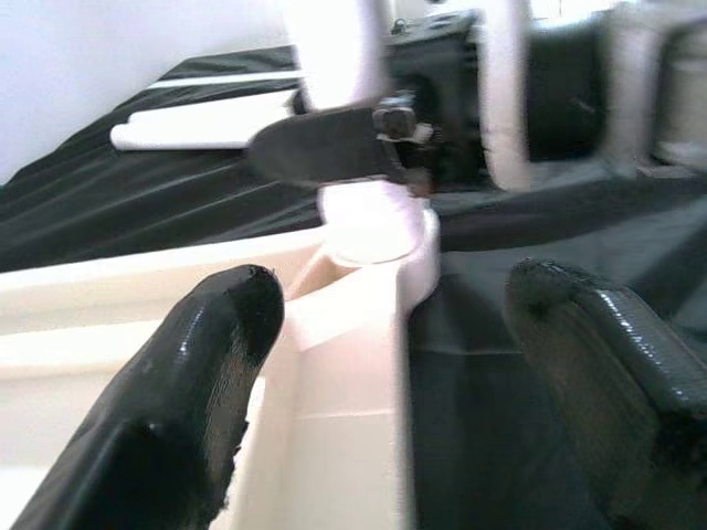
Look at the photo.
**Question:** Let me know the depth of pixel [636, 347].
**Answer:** 0.062 m

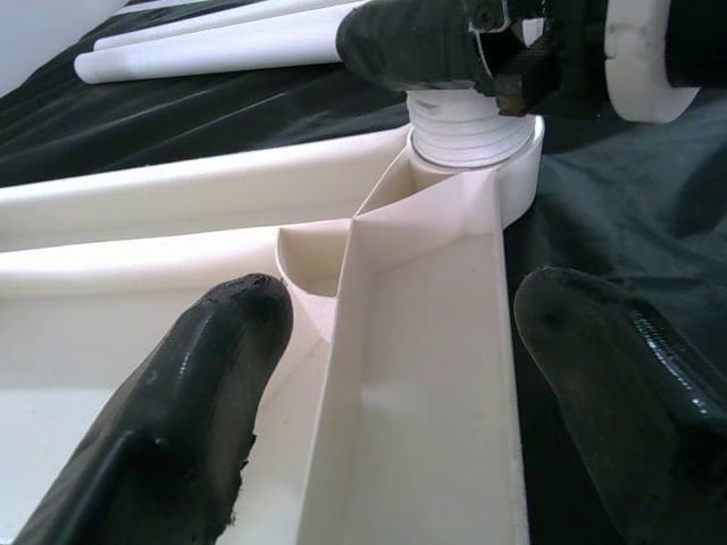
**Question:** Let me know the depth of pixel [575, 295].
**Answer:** 0.081 m

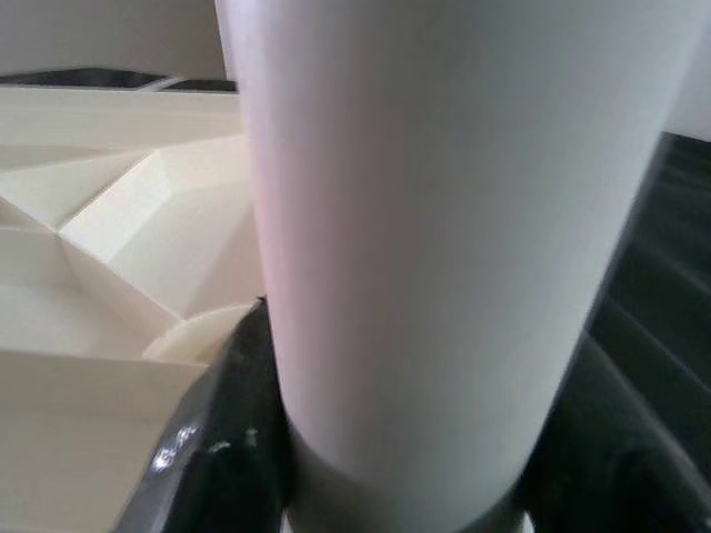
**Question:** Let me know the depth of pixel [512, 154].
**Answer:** 0.045 m

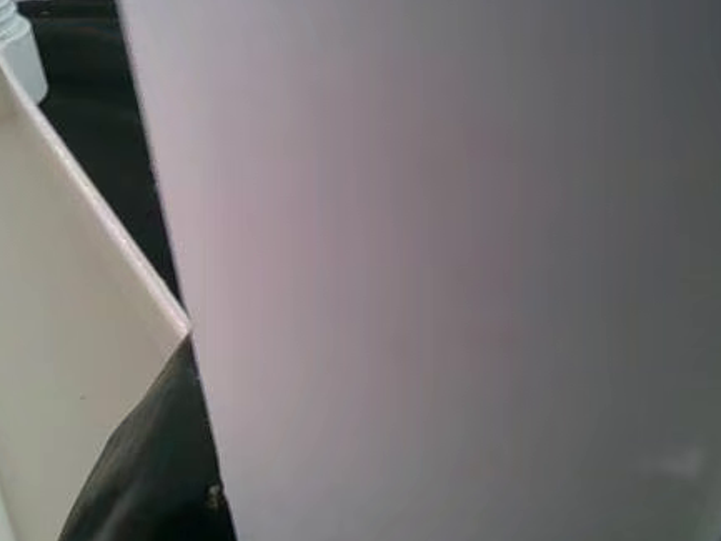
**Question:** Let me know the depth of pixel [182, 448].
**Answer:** 0.064 m

